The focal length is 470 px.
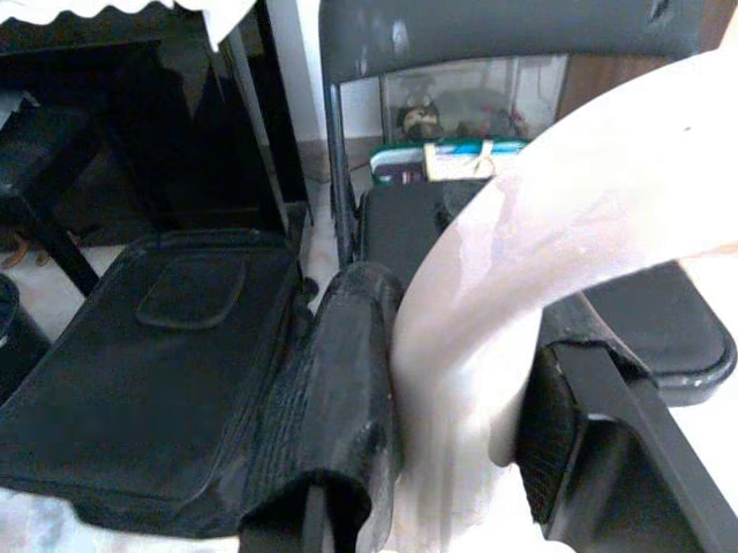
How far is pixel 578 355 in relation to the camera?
0.201 feet

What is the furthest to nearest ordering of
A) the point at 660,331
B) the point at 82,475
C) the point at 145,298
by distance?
the point at 145,298 > the point at 82,475 > the point at 660,331

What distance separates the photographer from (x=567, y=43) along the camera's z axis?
1.763ft

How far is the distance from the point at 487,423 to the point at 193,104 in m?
0.944

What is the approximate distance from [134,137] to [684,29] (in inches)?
36.32

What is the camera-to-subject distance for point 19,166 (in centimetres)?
71.9

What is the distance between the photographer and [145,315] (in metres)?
0.795

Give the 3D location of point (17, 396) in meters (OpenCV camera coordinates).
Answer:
(-0.523, 0.186, 0.682)

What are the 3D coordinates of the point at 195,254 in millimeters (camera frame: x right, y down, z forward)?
(-336, -34, 893)

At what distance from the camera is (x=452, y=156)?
3.262 ft

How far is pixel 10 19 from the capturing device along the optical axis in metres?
0.558

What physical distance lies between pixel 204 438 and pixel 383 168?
64.5 centimetres

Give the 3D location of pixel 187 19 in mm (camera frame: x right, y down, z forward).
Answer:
(-223, -310, 562)

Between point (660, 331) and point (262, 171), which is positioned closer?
point (660, 331)

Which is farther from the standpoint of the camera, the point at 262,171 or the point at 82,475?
the point at 262,171

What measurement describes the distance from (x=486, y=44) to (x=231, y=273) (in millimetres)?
562

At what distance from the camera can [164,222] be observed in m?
1.093

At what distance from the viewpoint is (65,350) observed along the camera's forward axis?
74.9cm

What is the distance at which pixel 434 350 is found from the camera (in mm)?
62

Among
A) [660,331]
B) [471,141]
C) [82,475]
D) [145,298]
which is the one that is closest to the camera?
[660,331]

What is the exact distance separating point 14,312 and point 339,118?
649 mm

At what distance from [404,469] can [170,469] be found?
619 mm

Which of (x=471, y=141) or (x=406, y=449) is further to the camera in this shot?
(x=471, y=141)
